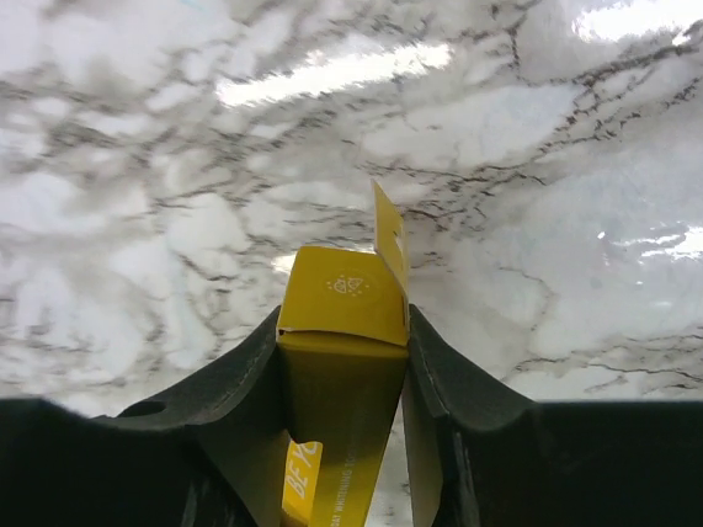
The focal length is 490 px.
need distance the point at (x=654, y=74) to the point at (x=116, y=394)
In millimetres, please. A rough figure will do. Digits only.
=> 299
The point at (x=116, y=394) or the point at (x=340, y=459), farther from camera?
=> point at (x=116, y=394)
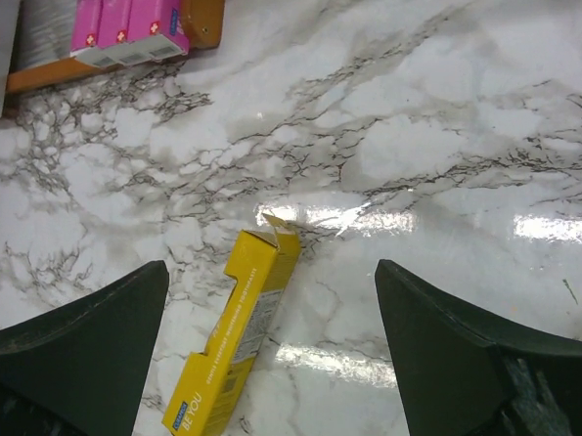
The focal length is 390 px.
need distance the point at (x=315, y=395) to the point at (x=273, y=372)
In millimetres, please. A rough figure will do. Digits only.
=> 35
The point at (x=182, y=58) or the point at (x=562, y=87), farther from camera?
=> point at (x=182, y=58)
